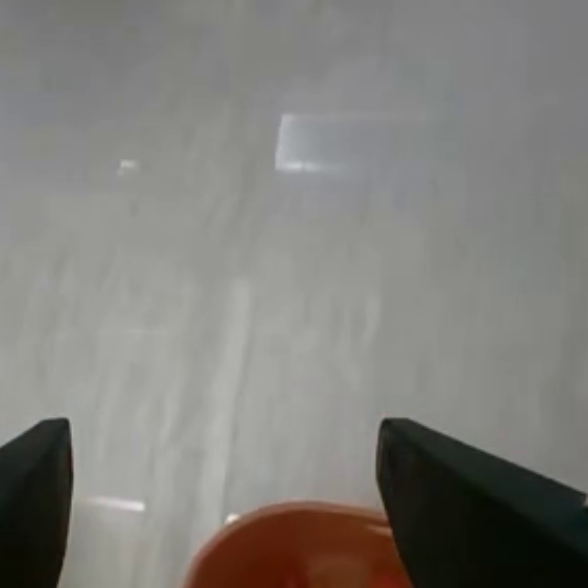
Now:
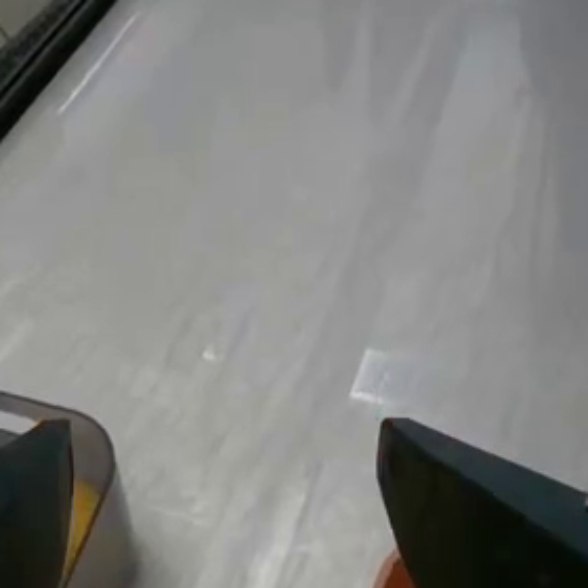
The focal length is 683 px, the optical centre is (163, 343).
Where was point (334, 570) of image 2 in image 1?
[196, 516]
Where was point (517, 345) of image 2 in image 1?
[349, 225]
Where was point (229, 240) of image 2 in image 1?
[35, 158]
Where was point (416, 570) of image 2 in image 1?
on the gripper
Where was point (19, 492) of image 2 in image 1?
on the gripper
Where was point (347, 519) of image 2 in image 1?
[201, 461]
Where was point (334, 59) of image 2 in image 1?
out of view
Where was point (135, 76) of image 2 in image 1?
out of view
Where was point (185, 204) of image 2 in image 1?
out of view
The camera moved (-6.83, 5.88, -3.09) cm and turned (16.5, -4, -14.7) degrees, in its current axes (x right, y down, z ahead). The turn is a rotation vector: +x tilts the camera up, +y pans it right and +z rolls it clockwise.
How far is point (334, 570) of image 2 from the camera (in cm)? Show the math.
In image 1: (196, 516)
Lens distortion: small
Without the rotation = (196, 516) rotated by (-16.5, 4, 14.7) degrees = (173, 758)
Shift in y = 758 - 570 = 188 px
Pixels from centre = 758 - 343 = 415 px
Depth = (focal length * move down - pixels from centre * move ahead) / shift = (683 * 5.88 - 415 * (-3.09)) / 188 = (4016.04 - (-1282.35)) / 188 = 5298.39 / 188 = 28.2 cm
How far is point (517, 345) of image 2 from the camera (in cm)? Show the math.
In image 1: (349, 225)
Lens distortion: small
Without the rotation = (349, 225) rotated by (-16.5, 4, 14.7) degrees = (401, 479)
Shift in y = 479 - 345 = 134 px
Pixels from centre = 479 - 343 = 136 px
Depth = (focal length * move down - pixels from centre * move ahead) / shift = (683 * 5.88 - 136 * (-3.09)) / 134 = (4016.04 - (-420.24)) / 134 = 4436.28 / 134 = 33.1 cm
